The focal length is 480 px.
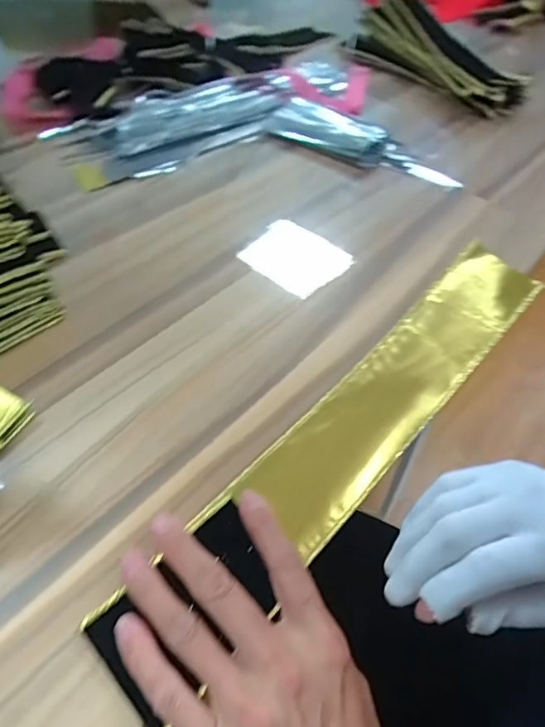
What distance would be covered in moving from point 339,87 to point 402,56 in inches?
6.09

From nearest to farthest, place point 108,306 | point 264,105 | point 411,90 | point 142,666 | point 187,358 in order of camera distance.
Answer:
point 142,666, point 187,358, point 108,306, point 264,105, point 411,90

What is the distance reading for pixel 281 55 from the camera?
0.683 meters

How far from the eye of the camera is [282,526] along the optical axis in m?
0.257

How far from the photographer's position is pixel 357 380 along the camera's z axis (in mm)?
326

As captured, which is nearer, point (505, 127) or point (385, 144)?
point (385, 144)

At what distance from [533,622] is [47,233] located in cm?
43.3

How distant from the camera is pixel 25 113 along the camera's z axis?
0.570 m

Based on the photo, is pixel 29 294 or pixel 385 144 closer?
pixel 29 294

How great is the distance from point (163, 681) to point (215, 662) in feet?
0.074

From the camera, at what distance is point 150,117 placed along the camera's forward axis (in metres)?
0.552

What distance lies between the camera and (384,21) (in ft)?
2.561

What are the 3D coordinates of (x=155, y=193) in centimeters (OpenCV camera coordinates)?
(-11.4, -16.6, 46.4)

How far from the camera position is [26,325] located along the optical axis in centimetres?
34.2

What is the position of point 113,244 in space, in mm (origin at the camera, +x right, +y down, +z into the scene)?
(-138, -103, 413)

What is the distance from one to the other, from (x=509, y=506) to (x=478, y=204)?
35.2cm

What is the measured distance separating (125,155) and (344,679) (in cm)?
51.4

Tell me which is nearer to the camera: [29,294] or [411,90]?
[29,294]

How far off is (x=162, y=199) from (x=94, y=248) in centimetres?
9.6

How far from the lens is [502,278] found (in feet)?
1.147

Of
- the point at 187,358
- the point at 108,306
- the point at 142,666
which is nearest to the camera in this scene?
the point at 142,666

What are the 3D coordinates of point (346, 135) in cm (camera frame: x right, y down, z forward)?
(7.9, -24.4, 51.0)

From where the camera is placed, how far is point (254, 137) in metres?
0.548
